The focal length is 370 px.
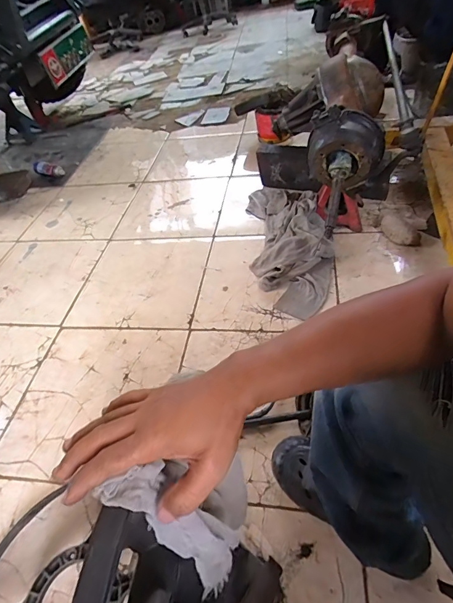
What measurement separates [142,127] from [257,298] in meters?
1.391

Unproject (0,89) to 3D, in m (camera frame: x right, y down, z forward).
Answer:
(-0.857, -0.809, 1.348)

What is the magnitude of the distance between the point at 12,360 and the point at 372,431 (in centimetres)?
99.6

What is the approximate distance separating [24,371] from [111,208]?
2.416ft

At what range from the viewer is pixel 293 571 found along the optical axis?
0.666m

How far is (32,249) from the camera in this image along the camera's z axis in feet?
4.477

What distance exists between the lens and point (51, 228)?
1.429m

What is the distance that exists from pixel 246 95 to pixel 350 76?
3.798ft

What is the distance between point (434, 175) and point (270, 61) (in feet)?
5.901

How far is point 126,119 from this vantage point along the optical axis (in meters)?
2.050

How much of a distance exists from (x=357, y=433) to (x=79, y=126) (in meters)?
2.160

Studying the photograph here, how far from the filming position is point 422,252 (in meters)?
1.046

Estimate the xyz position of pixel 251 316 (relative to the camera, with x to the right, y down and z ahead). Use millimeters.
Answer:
(70, 38, 1035)

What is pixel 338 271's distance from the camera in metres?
1.064

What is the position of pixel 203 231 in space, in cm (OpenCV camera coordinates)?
(-8.2, -25.8, 131.4)

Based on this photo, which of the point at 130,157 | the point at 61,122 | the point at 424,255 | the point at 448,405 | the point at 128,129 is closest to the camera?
the point at 448,405

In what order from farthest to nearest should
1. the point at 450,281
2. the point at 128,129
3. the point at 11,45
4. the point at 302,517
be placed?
the point at 128,129, the point at 11,45, the point at 302,517, the point at 450,281

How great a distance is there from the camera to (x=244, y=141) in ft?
5.724

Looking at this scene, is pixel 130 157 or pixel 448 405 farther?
pixel 130 157

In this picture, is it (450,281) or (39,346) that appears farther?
(39,346)

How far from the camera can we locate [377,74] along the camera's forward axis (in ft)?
3.438

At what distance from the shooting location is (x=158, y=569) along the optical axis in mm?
395

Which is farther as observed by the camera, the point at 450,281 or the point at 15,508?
the point at 15,508
